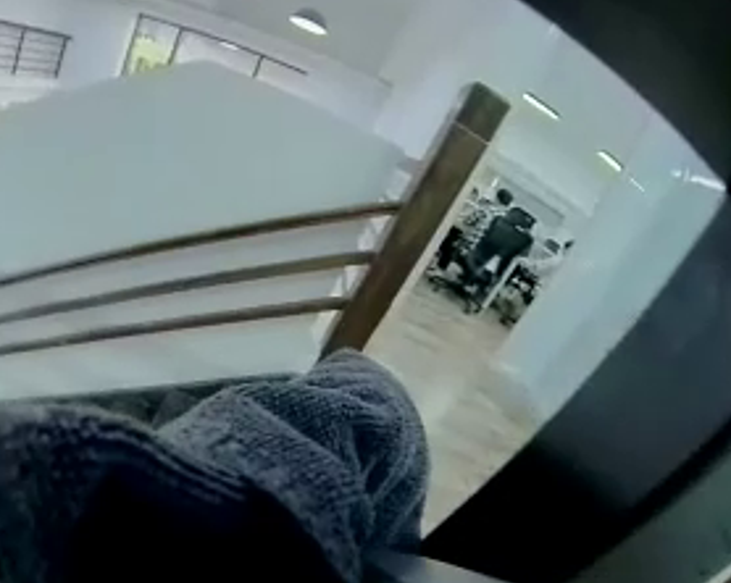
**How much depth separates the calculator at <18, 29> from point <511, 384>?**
not in this picture

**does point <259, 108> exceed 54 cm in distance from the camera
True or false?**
true

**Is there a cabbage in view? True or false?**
false

